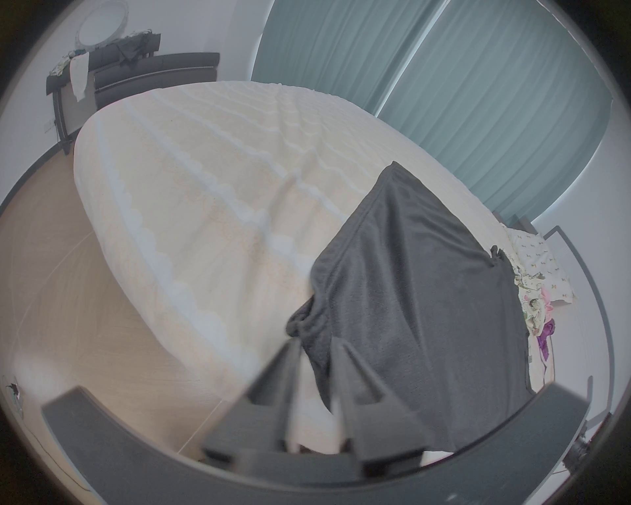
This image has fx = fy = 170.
Seen from the camera, of the surface at (209, 221) and the surface at (381, 183) the further one is the surface at (381, 183).
The segment joining the surface at (338, 269) and the surface at (175, 251) has a length of 4.8 in.
Looking through the camera, the surface at (175, 251) is about 3.8 in away.
The distance from the surface at (182, 254) to the surface at (378, 227) is 7.3 in.
Depth-wise, the surface at (378, 227) exceeds the surface at (182, 254) by 3.4 in.
A string stretched from the surface at (209, 221) to the surface at (236, 260) would measure 1.7 in.
